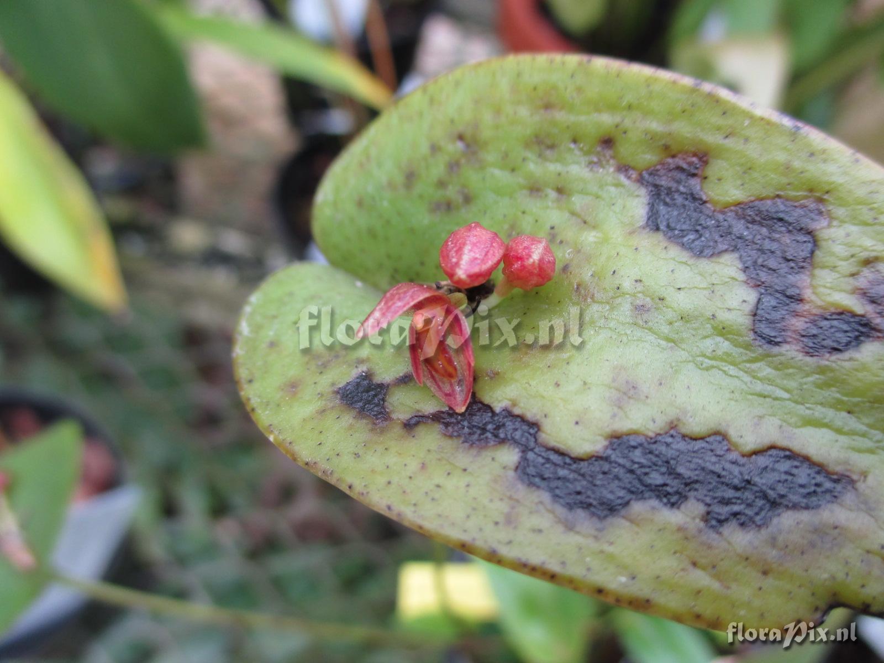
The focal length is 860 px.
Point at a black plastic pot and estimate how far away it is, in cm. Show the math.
Pixel: (303, 188)
Edges: (287, 247), (319, 133)
Size in the image = √((319 − 287)² + (247 − 133)²) = 118 px
Actual size ≈ 4.0 cm
Distance = focal length × actual size / size in the image = 860 × 4.0 / 118 = 29.2 cm
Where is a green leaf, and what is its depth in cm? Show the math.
Pixel: (283, 53)
Edges: (157, 9), (391, 92)
Size in the image = √((391 − 157)² + (92 − 9)²) = 248 px
Actual size ≈ 6.4 cm
Distance = focal length × actual size / size in the image = 860 × 6.4 / 248 = 22.2 cm
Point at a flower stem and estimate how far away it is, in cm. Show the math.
Pixel: (243, 615)
Edges: (48, 577), (448, 643)
Size in the image = √((448 − 48)² + (643 − 577)²) = 405 px
Actual size ≈ 9.4 cm
Distance = focal length × actual size / size in the image = 860 × 9.4 / 405 = 20.0 cm
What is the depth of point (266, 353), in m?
0.126
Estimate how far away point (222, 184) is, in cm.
34.4
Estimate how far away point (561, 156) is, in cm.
12.5
